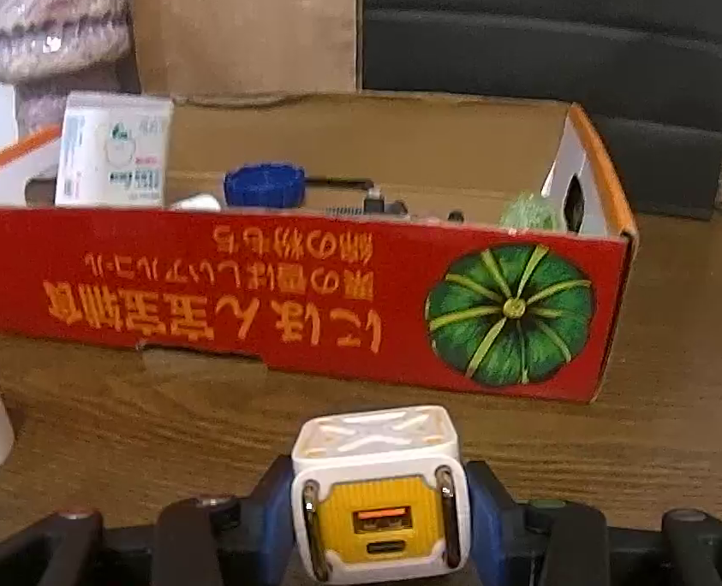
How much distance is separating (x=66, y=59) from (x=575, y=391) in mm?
451

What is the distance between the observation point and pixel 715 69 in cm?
35.9

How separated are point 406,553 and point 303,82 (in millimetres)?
406

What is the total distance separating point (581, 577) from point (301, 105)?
1.319ft

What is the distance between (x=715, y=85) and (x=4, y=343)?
1.485ft

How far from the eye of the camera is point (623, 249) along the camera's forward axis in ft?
0.65

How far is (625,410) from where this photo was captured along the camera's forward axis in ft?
0.75

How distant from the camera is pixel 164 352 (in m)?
0.27

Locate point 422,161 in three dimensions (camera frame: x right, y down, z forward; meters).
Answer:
(0.042, -0.091, 0.430)

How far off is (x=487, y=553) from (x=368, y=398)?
143mm

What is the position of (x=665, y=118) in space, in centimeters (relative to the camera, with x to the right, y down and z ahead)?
(20.4, -12.0, 38.4)

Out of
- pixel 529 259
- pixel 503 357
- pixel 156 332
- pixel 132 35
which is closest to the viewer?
pixel 529 259

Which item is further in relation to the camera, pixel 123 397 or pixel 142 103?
pixel 142 103

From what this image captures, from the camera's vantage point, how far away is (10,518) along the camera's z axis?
183 millimetres

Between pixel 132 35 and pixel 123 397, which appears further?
pixel 132 35

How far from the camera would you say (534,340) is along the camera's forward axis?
8.74 inches

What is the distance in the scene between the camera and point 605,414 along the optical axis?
8.97 inches

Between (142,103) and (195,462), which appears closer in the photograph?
(195,462)

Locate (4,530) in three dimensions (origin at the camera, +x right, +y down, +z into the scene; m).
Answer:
(-0.120, 0.078, 0.178)

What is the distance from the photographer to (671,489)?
19.1 centimetres

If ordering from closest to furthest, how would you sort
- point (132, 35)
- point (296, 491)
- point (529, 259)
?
point (296, 491), point (529, 259), point (132, 35)

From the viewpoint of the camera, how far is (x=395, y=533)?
122mm

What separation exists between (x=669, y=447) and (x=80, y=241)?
24.4cm
